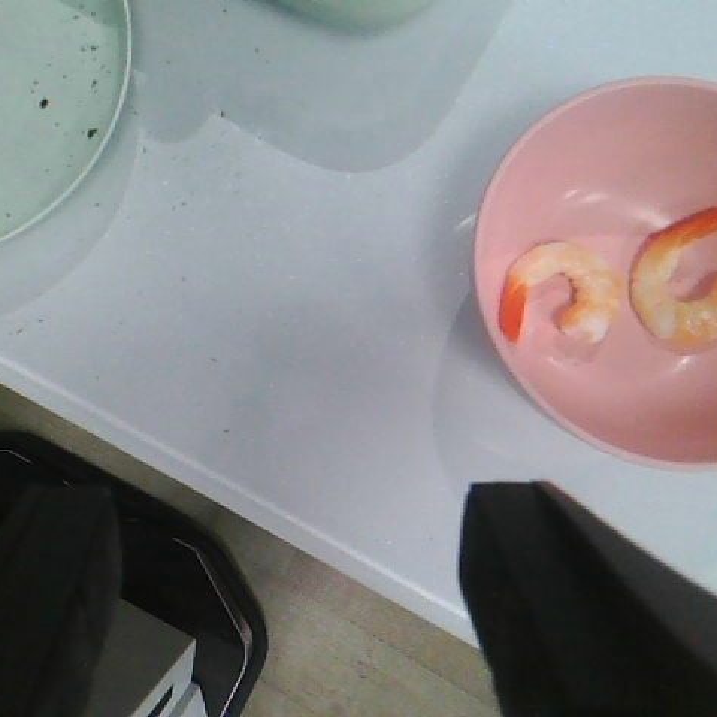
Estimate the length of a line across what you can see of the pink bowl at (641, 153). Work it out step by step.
Physical size ≈ 12.3 cm
Edge pixels: (614, 82), (614, 453)
Apparent size = 453 − 82 = 371 px
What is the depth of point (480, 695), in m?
0.974
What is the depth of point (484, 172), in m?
0.306
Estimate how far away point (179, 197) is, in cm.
30.1
